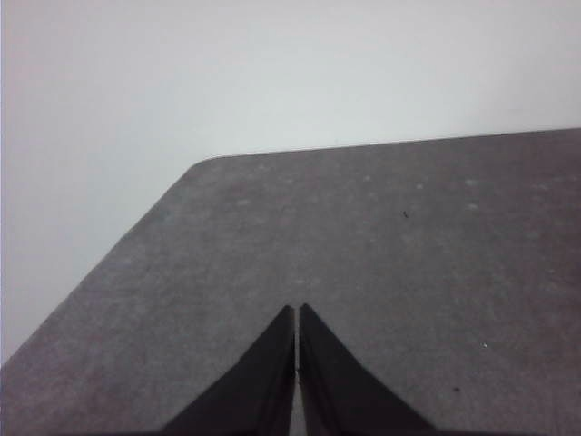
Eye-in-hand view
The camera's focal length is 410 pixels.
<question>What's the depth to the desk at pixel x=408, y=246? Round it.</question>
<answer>42 centimeters</answer>
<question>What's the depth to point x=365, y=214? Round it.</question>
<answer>49 centimeters</answer>
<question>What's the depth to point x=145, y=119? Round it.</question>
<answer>72 centimeters</answer>
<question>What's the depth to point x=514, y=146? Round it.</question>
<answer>63 centimeters</answer>
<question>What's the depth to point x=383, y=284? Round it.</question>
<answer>37 centimeters</answer>
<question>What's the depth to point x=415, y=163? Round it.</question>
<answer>62 centimeters</answer>
